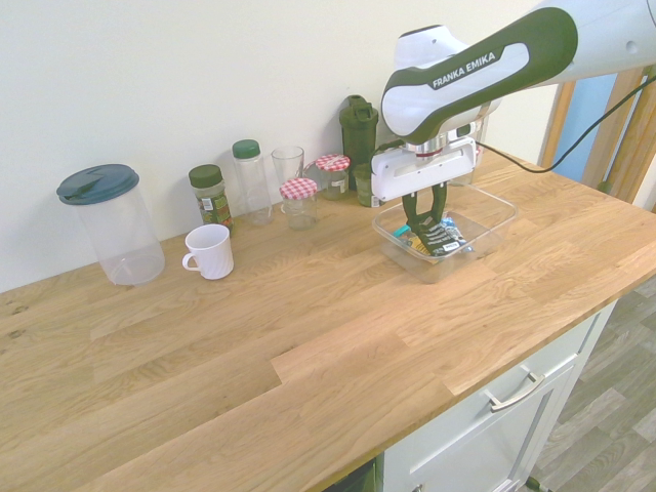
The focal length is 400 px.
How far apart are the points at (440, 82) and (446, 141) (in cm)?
20.9
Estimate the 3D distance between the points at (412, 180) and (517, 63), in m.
0.315
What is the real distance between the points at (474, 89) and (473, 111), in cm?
10.6
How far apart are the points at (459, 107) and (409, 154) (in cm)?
21.4
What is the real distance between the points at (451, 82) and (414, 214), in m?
0.319
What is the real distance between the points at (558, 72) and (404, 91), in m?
0.175
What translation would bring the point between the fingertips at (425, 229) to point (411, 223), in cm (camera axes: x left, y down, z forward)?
3.2, -0.9, -1.9
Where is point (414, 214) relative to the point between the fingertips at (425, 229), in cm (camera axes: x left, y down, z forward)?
3.1, -2.5, -4.1
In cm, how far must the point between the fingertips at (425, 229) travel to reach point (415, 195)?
9.1
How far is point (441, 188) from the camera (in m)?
0.737
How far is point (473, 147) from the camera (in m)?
0.704
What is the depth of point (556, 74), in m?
0.382
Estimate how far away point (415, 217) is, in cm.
74.7
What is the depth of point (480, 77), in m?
0.424
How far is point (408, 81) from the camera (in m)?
0.495
